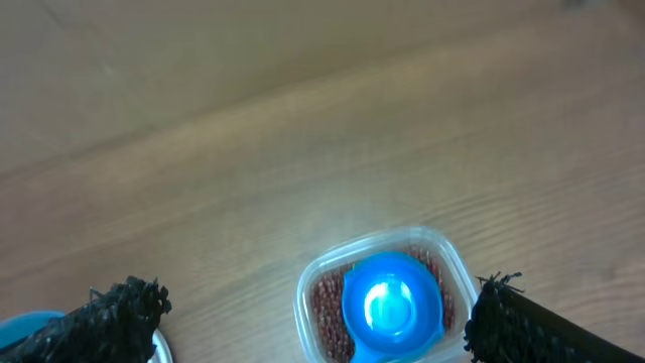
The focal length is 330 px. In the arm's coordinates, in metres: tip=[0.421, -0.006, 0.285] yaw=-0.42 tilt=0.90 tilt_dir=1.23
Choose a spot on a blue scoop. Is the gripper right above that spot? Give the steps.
Blue scoop: pixel (393, 309)
Going straight down, the gripper lands at: (345, 330)
Gap right in the image ≈ 0.046 m
Gap up in the image ≈ 0.018 m
Image right, in the arm's axes = (cos(yaw), sin(yaw)) = (cos(-0.42), sin(-0.42)) = (0.913, -0.408)
Image up, in the arm's axes = (-sin(yaw), cos(yaw)) = (0.408, 0.913)
Move = gap right * image right + gap up * image up = 0.046 * (0.913, -0.408) + 0.018 * (0.408, 0.913) = (0.049, -0.002) m
Target = tip + move = (0.421, -0.006) + (0.049, -0.002) = (0.470, -0.008) m
Length of the move = sqrt(0.049^2 + (-0.002)^2) = 0.049 m
Lined up (within 0.02 m)? 0.049 >= 0.02, so no
